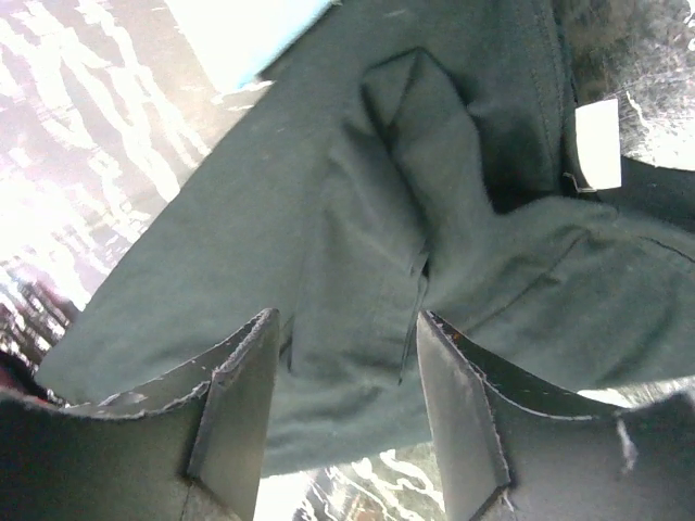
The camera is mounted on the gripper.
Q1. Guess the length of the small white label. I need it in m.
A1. Probably 0.032 m.

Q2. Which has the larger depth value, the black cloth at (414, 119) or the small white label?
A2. The black cloth, it's more distant.

